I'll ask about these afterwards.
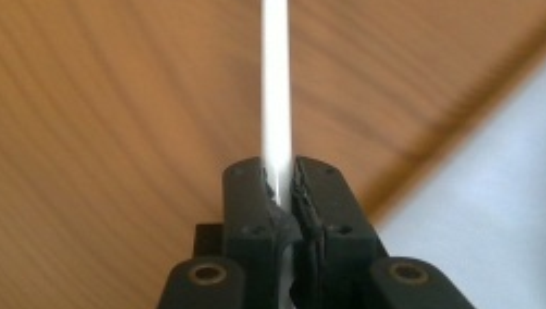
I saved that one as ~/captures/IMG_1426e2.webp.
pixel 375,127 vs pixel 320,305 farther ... pixel 375,127
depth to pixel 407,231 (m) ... 0.14
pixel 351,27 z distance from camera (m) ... 0.15
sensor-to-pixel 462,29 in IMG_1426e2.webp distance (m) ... 0.15
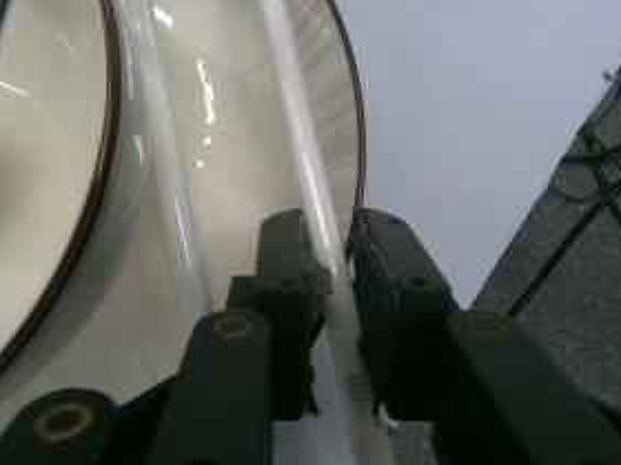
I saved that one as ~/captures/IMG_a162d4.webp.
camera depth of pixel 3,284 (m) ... 0.11
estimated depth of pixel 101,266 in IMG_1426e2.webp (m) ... 0.13
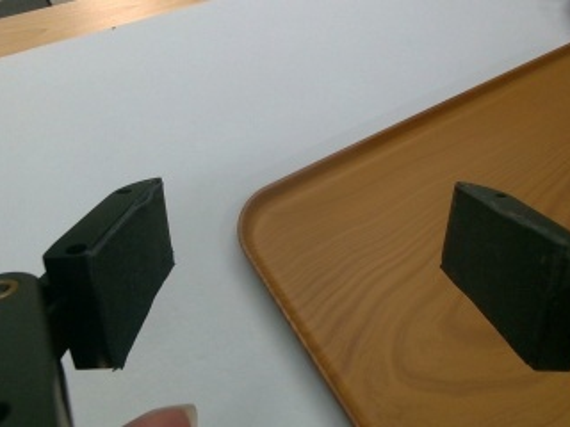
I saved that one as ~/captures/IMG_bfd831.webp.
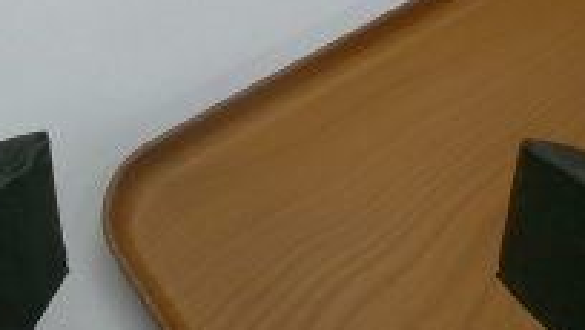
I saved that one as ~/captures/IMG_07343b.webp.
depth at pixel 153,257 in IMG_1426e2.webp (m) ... 0.14
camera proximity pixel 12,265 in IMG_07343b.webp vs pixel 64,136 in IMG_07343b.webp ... pixel 12,265 in IMG_07343b.webp
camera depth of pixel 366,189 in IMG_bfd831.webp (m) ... 0.26
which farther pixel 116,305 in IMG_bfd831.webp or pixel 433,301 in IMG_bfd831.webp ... pixel 433,301 in IMG_bfd831.webp
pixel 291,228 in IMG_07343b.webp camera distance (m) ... 0.23
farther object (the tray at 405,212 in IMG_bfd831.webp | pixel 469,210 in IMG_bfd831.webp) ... tray at 405,212 in IMG_bfd831.webp
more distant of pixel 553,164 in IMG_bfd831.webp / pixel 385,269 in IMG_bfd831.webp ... pixel 553,164 in IMG_bfd831.webp
